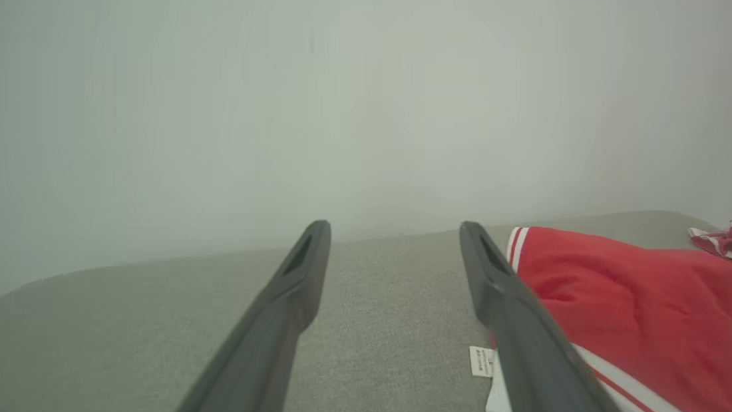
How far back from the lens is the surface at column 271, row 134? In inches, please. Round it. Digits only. 21
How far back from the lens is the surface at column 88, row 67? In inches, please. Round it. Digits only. 18
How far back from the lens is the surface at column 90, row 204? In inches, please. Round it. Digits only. 20
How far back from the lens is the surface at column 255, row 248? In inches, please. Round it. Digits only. 23
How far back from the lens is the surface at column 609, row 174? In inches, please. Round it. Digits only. 28
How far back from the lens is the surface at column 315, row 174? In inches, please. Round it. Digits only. 22
